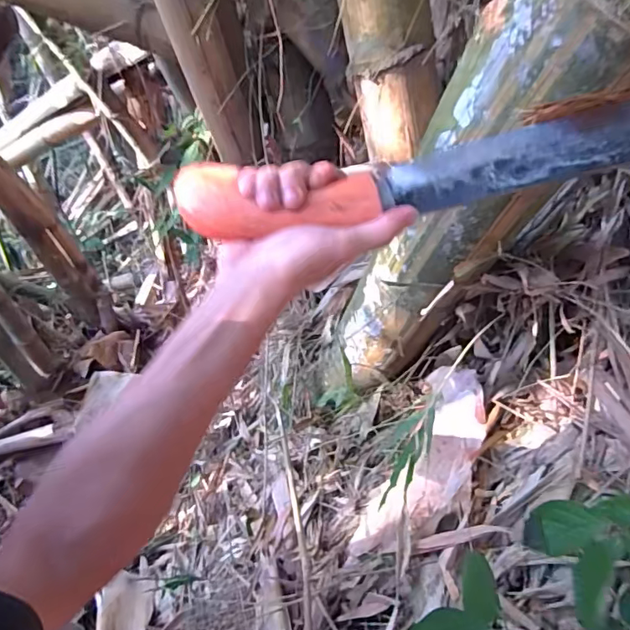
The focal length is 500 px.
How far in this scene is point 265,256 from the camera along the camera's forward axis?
36.9cm

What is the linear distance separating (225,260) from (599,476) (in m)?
0.481

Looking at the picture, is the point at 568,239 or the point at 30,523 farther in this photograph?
the point at 568,239

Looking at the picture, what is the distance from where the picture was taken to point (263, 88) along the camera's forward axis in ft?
3.784

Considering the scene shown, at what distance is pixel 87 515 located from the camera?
330 mm

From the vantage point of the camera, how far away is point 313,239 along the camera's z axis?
1.185 ft

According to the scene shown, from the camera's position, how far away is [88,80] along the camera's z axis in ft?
8.211

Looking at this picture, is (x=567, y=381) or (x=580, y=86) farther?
(x=567, y=381)

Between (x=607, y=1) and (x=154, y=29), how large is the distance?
54.19 inches

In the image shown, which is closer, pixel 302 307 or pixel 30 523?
pixel 30 523

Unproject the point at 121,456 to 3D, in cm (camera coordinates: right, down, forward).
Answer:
(-13.5, 10.3, 34.6)

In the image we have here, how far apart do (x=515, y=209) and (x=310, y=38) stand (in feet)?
2.471

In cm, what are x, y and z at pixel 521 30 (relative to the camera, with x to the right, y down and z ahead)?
(14.4, -18.9, 38.2)

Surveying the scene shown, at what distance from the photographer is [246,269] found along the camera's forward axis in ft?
1.218

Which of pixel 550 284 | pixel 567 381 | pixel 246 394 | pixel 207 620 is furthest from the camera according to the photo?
pixel 246 394

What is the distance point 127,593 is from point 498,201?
1.486 meters

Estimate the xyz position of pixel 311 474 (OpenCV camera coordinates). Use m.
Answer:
(-0.007, 0.345, 1.015)

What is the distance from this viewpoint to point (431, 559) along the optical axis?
680 mm

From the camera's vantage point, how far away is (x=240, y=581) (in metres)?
0.939

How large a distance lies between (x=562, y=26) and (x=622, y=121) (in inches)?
4.03

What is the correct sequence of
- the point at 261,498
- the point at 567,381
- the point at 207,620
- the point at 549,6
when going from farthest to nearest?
1. the point at 261,498
2. the point at 207,620
3. the point at 567,381
4. the point at 549,6

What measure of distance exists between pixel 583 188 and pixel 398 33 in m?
0.451

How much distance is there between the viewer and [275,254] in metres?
0.367
